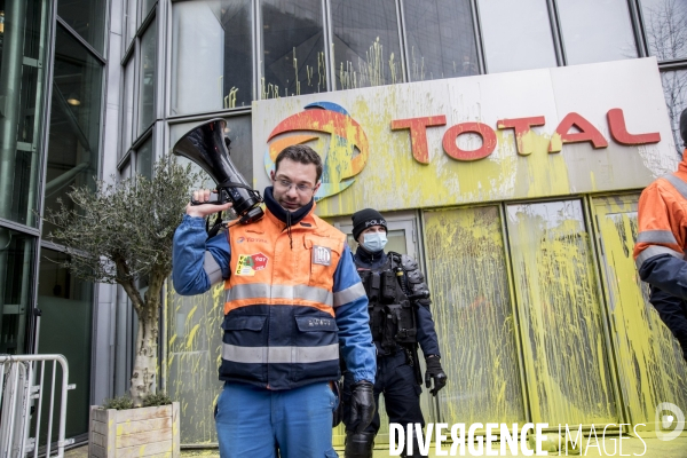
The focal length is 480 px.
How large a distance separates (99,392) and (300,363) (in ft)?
20.2

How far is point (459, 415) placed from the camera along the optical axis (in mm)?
5285

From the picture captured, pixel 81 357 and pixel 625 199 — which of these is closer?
pixel 625 199

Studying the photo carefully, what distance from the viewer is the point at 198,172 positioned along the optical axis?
236 inches

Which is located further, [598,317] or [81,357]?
[81,357]

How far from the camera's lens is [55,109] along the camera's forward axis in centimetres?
671

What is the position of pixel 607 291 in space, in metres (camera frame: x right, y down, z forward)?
(2.89, 0.68, 5.27)

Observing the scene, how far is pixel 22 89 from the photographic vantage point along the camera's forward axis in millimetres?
6047

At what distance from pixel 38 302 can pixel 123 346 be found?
1430 mm

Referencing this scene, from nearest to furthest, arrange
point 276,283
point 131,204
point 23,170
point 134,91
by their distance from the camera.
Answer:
point 276,283 → point 131,204 → point 23,170 → point 134,91

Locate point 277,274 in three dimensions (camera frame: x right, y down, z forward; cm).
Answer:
(-29, 20, 211)

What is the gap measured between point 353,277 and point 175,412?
3412 millimetres

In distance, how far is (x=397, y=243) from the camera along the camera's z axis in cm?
571

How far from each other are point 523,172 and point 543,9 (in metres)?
2.39

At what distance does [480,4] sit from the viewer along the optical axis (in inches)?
253

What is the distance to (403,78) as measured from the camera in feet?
20.6

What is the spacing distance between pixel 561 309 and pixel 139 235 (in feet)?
14.9

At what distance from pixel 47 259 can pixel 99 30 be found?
422 cm

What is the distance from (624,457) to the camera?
14.2 feet

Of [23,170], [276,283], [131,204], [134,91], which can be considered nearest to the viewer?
[276,283]

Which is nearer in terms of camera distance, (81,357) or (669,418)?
(669,418)

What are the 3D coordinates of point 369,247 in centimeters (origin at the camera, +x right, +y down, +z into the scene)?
(22, 16, 408)

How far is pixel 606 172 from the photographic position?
546cm
